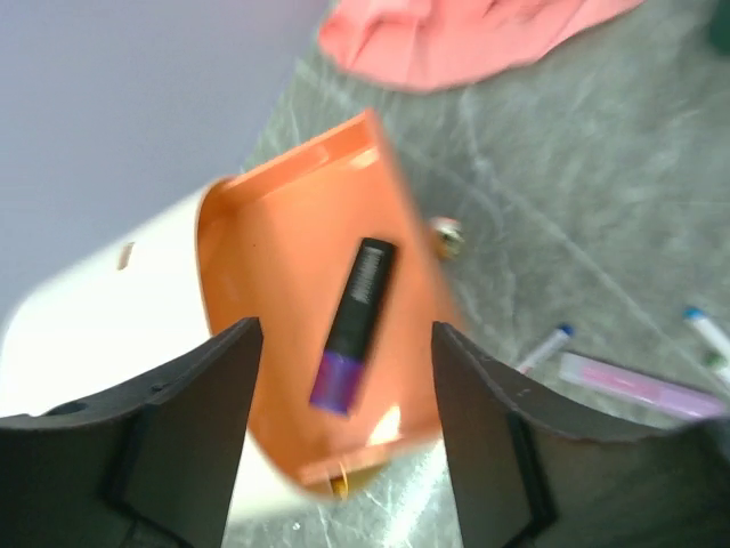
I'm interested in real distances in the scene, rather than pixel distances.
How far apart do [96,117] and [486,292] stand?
0.389 metres

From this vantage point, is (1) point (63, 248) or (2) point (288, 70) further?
(2) point (288, 70)

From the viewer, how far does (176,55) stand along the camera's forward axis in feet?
1.400

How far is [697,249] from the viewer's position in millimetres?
370

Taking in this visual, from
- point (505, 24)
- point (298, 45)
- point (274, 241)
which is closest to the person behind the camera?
point (274, 241)

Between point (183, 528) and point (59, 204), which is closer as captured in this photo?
point (183, 528)

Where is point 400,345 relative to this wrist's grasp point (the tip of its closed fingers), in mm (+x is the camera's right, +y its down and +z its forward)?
(28, 22, 110)

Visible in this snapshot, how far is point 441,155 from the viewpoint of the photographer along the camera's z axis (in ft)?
1.523

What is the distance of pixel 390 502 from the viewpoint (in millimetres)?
420

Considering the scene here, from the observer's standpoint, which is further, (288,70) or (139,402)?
(288,70)

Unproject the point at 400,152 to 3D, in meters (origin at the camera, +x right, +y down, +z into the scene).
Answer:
(0.040, -0.134, 0.480)

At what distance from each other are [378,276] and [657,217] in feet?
0.916

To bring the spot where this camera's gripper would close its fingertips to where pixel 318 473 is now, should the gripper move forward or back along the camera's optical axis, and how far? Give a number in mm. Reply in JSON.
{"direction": "forward", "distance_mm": 88}

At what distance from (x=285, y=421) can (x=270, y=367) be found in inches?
1.40

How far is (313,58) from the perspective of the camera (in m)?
0.545

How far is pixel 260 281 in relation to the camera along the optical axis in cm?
29.9

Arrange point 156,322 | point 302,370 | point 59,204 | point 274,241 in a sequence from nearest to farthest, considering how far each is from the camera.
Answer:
point 156,322
point 302,370
point 274,241
point 59,204

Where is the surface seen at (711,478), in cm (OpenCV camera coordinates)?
(2.8, 1.6, 3.5)

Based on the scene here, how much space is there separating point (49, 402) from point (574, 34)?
1.743ft

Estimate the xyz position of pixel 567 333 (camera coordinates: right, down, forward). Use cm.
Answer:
(17.6, 4.9, 38.4)

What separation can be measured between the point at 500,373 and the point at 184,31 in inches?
18.08

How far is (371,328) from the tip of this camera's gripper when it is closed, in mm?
113

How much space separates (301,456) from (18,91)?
0.345 metres

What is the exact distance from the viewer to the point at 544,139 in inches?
16.96

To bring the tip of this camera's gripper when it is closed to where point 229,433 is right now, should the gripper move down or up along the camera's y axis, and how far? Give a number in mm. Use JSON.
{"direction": "down", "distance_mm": 24}

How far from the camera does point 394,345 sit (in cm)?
26.1

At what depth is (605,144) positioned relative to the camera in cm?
41.0
